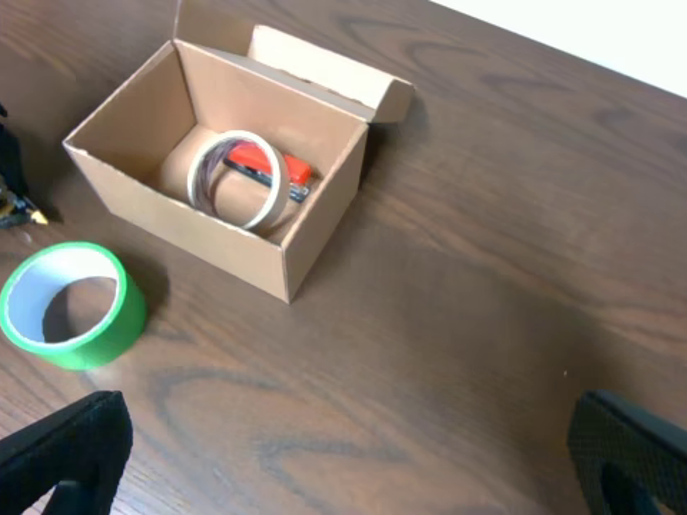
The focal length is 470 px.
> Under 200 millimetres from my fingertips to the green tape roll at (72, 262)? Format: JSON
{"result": false}
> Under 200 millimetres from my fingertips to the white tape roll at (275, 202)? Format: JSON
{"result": false}
